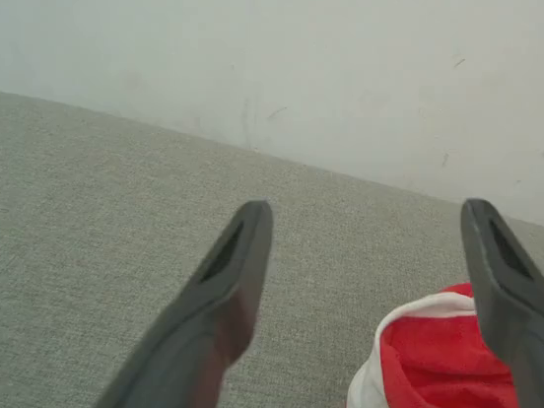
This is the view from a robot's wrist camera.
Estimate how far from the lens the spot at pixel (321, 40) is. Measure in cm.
Looks like 56.5 cm.

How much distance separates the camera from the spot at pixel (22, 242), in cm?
About 32.2 cm.

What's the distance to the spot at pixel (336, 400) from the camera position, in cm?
I'd estimate 25.3 cm.

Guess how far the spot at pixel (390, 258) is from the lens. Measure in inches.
It's 14.2 in away.

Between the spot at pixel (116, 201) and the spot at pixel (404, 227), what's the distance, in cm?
I get 22.0 cm.

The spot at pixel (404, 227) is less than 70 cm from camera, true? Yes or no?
yes

